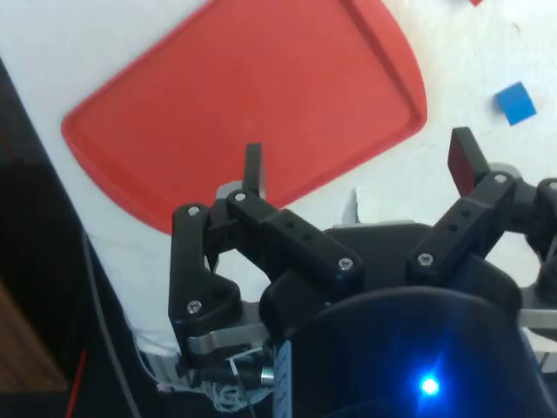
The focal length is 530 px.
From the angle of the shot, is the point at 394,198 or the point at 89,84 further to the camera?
the point at 394,198

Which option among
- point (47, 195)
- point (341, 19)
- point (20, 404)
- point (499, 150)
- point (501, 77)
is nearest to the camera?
point (341, 19)

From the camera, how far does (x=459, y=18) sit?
0.53m

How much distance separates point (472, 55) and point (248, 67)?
0.23 meters

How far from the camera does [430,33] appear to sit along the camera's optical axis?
54.0 centimetres

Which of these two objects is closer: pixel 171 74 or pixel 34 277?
pixel 171 74

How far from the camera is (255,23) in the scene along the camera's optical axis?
1.728 feet

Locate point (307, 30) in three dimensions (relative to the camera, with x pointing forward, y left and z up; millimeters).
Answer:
(533, -27, 188)

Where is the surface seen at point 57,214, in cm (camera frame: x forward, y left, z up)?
(164.3, 68.8, 1.1)

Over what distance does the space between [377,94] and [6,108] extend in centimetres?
119.4

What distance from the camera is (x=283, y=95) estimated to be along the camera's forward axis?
1.916ft

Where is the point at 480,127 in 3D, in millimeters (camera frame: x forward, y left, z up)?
(621, -234, 106)

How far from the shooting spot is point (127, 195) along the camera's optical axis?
2.138 ft

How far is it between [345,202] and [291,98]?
177 millimetres

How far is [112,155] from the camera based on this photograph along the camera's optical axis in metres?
0.64

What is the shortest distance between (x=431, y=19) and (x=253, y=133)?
22.5 centimetres

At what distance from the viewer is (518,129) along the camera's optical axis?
0.62 metres

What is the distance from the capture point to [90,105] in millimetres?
592

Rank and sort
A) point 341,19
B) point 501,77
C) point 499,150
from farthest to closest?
point 499,150 → point 501,77 → point 341,19

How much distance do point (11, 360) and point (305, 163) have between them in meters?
0.79

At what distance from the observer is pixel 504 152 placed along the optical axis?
2.124 ft

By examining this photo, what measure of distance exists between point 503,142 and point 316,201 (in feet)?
0.78

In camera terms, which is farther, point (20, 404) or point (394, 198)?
point (20, 404)
